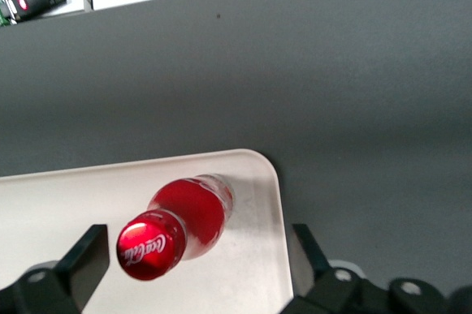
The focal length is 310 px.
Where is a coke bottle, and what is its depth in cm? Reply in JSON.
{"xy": [180, 226], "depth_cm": 15.6}
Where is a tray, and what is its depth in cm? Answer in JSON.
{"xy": [15, 222], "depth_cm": 33.2}
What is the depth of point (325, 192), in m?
0.303
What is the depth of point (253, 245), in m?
0.304
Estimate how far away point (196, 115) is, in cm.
32.6
